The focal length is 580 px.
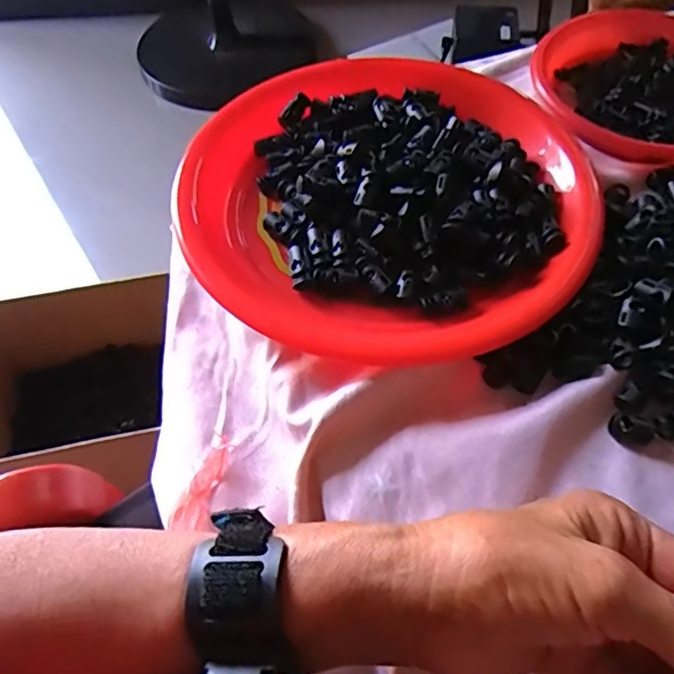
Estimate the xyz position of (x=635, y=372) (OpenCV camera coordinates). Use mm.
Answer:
(159, 19, 309)

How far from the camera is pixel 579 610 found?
0.18m

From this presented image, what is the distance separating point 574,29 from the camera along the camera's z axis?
17.70 inches

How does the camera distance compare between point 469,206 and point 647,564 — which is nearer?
point 647,564

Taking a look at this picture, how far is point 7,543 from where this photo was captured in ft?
0.78

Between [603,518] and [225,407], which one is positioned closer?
[603,518]

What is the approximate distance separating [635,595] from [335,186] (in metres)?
0.27

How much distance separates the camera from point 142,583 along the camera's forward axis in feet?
0.72

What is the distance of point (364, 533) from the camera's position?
0.21 meters

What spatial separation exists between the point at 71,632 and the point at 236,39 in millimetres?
1292

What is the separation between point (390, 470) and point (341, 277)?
119 mm

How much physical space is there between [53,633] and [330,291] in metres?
0.21

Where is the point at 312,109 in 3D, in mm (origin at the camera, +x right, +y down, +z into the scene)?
(-18, -165, 422)

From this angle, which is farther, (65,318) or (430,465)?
(65,318)

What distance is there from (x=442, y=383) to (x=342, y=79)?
0.822 ft

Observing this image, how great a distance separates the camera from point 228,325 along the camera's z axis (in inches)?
14.36

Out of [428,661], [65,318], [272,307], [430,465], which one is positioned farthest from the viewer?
[65,318]

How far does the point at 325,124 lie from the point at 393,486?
25.7cm

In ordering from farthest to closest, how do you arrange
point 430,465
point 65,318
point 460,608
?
point 65,318, point 430,465, point 460,608

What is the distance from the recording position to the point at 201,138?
0.39 metres

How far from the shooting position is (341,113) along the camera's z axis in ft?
1.34

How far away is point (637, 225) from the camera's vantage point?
1.156ft

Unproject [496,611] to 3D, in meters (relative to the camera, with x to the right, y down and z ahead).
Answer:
(0.052, 0.090, 0.190)
